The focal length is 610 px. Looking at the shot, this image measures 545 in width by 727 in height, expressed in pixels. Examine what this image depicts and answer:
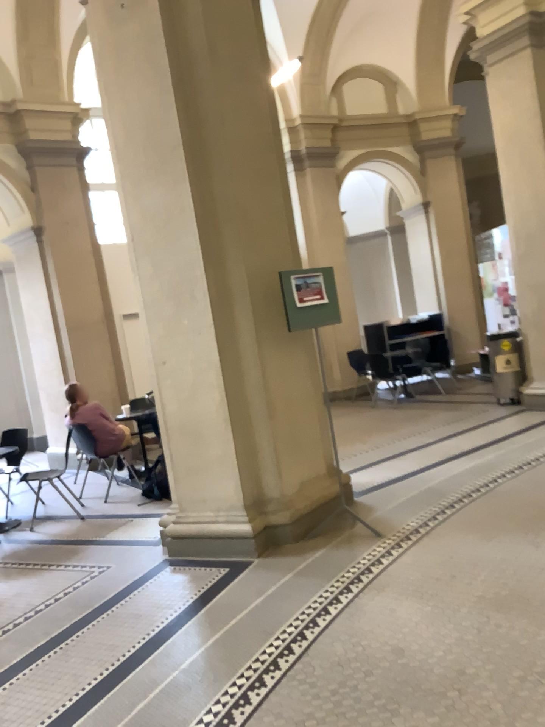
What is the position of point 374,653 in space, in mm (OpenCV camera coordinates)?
(439, 1265, 2648)

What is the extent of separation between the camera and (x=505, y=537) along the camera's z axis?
3625 millimetres

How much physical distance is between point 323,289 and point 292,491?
1430mm

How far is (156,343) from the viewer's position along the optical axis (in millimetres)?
4219

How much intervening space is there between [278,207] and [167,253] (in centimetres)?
93

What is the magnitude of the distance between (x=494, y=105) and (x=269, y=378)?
2.59 meters

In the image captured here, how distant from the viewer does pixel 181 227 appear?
4012 mm

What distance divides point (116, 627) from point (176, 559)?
0.85 meters

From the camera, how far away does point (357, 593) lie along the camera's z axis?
127 inches

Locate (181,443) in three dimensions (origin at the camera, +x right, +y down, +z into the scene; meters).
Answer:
(-0.63, 0.56, 4.19)

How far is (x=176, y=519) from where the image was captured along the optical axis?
13.8 feet

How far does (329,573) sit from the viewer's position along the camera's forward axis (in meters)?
3.53

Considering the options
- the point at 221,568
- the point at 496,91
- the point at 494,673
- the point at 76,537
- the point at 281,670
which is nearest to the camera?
the point at 496,91

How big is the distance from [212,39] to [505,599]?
3791 millimetres

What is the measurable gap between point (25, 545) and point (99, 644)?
79.2 inches

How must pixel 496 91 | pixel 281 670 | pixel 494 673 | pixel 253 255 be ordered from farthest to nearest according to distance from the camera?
pixel 253 255 → pixel 281 670 → pixel 494 673 → pixel 496 91

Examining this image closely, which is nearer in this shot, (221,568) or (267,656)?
(267,656)

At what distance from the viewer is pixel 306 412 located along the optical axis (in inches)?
174

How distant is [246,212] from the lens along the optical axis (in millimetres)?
4207

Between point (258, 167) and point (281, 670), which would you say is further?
point (258, 167)

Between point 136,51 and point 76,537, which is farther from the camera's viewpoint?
point 76,537

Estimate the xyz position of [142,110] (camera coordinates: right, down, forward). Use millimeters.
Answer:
(-861, -1638, 3992)

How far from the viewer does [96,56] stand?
417 cm
